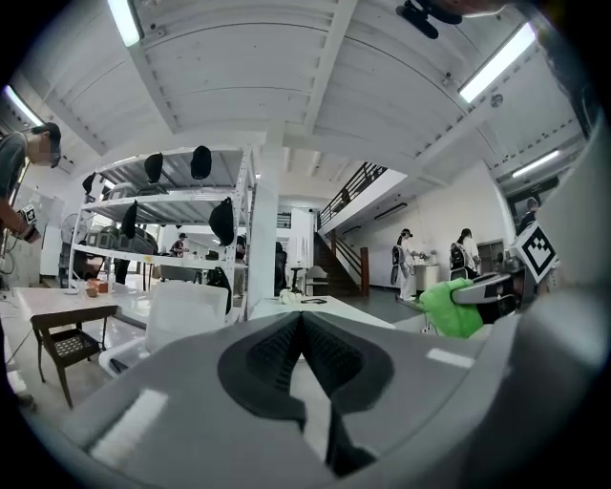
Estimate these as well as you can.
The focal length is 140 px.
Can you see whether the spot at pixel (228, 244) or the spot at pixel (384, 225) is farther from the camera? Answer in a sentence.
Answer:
Out of the spot at pixel (228, 244) and the spot at pixel (384, 225), the one further from the camera is the spot at pixel (384, 225).
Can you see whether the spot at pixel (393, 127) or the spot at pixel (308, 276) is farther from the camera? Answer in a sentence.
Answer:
Out of the spot at pixel (393, 127) and the spot at pixel (308, 276), the one further from the camera is the spot at pixel (308, 276).
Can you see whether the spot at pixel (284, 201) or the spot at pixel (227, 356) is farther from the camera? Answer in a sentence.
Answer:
Out of the spot at pixel (284, 201) and the spot at pixel (227, 356), the one further from the camera is the spot at pixel (284, 201).
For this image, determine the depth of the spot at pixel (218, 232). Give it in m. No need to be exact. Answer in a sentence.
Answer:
Along the camera's viewing axis, the spot at pixel (218, 232) is 0.7 metres out.
